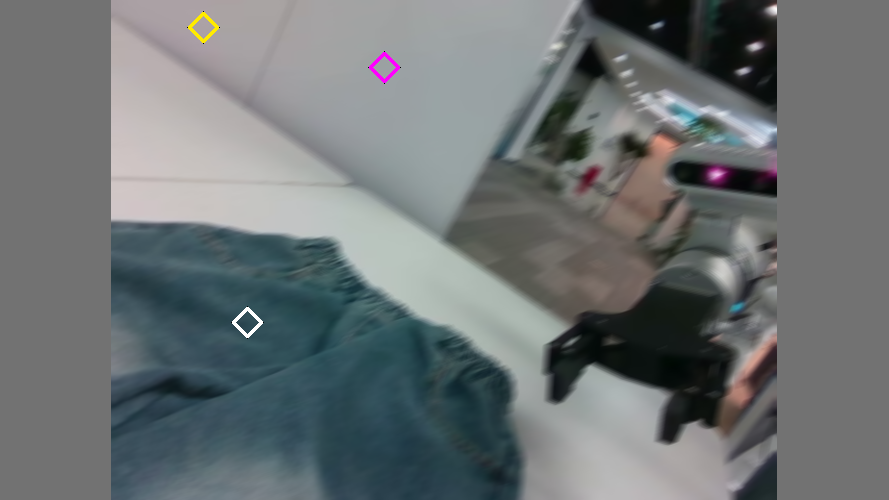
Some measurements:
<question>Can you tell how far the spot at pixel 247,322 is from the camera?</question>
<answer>42 centimetres</answer>
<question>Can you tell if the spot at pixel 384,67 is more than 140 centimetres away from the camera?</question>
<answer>no</answer>
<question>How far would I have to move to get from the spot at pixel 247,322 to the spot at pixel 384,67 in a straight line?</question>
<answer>63 centimetres</answer>
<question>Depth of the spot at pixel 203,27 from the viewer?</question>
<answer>105 centimetres</answer>
